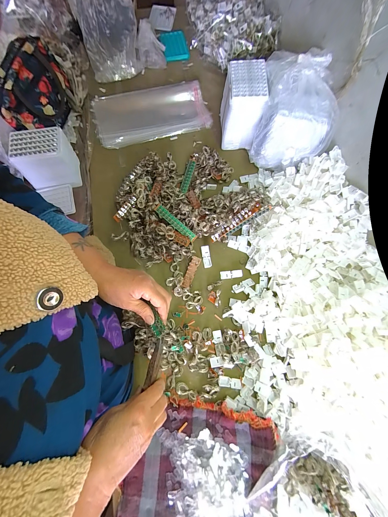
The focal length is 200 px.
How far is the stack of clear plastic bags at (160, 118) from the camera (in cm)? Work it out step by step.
Endpoints: (96, 126), (205, 103)
Actual size ~ 34.5 cm
Size in the image = sqrt((205 - 96)**2 + (126 - 103)**2) = 111 px
Distance from the camera = focal length * actual size / size in the image = 200 * 34.5 / 111 = 62.2 cm
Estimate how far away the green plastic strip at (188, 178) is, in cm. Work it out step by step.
Endpoints: (193, 159), (182, 193)
Actual size ~ 10.2 cm
Size in the image = sqrt((193 - 182)**2 + (193 - 159)**2) = 36 px
Distance from the camera = focal length * actual size / size in the image = 200 * 10.2 / 36 = 56.7 cm
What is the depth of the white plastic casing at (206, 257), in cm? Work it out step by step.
Endpoints: (204, 245), (208, 268)
Actual size ~ 5.8 cm
Size in the image = sqrt((208 - 204)**2 + (268 - 245)**2) = 23 px
Distance from the camera = focal length * actual size / size in the image = 200 * 5.8 / 23 = 50.4 cm
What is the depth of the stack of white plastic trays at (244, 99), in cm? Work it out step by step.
Endpoints: (252, 59), (236, 150)
Actual size ~ 25.1 cm
Size in the image = sqrt((252 - 236)**2 + (150 - 59)**2) = 92 px
Distance from the camera = focal length * actual size / size in the image = 200 * 25.1 / 92 = 54.6 cm
